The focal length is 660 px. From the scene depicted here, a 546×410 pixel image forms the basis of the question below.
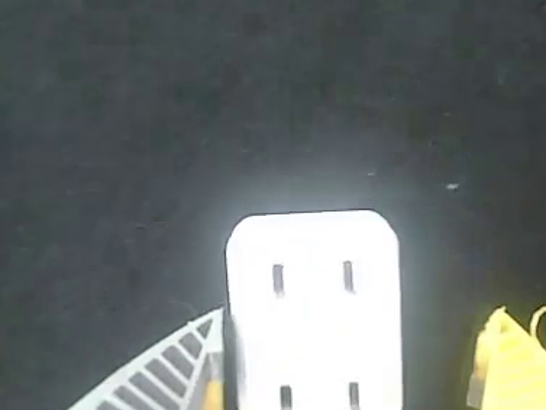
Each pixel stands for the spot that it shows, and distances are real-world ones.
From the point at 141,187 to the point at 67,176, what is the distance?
15 mm

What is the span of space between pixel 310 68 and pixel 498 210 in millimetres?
45

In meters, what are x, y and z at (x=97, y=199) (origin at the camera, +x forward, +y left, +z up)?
(0.132, 0.035, 0.001)

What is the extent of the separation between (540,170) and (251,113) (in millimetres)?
56

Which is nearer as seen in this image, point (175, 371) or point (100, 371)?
point (175, 371)

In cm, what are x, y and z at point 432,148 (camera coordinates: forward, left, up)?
(12.5, -3.0, 1.1)

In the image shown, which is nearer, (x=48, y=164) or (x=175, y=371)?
(x=175, y=371)

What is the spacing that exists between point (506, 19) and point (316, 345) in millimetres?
69

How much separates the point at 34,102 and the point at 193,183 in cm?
3.5

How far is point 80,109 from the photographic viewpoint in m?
0.130

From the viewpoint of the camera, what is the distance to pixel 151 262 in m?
0.132

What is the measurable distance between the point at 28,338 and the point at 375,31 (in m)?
0.092

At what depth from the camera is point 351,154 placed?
12.7 cm

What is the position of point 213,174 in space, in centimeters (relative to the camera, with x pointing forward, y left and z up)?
(12.9, 1.2, 0.6)

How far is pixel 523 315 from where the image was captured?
126mm

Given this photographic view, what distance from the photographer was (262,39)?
0.126 metres

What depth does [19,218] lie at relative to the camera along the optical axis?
13.4 centimetres

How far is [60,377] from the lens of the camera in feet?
0.446

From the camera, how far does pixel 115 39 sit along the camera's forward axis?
0.422ft

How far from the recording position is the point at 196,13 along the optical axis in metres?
0.127

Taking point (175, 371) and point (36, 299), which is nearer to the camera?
point (175, 371)
